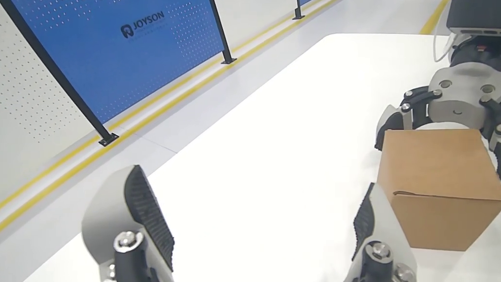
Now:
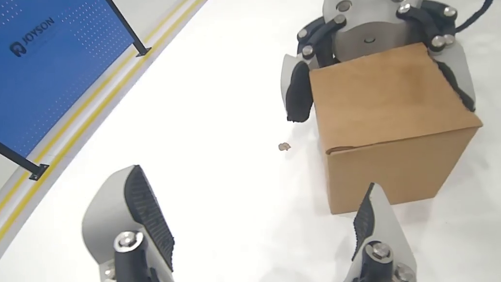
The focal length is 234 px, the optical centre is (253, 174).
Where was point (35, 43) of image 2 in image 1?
[143, 29]
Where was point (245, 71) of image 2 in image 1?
[353, 132]
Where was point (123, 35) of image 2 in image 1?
[216, 41]
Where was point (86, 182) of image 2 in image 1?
[174, 189]
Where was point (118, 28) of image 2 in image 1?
[212, 34]
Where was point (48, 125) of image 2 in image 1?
[129, 102]
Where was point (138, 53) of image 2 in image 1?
[224, 61]
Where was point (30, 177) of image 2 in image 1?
[100, 141]
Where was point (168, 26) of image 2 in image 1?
[257, 42]
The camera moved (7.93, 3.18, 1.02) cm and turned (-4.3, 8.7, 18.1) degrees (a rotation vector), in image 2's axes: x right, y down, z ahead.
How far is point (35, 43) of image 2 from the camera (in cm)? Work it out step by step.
In image 1: (143, 29)
Lens distortion: too large to triangulate
Depth ≈ 148.6 cm
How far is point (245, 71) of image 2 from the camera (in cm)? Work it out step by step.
In image 1: (353, 132)
Lens distortion: small
Corrected for the turn = (353, 132) rotated by (4.3, -8.7, -18.1) degrees = (296, 93)
Shift in x = 296 − 245 = 51 px
Pixels from centre = 296 − 253 = 43 px
Depth = (focal length × move right − pixels from centre × move ahead) ÷ shift = (234 × 7.93 − 43 × 1.02) ÷ 51 = (1855.62 − 43.86) ÷ 51 = 1811.76 ÷ 51 = 35.5 cm
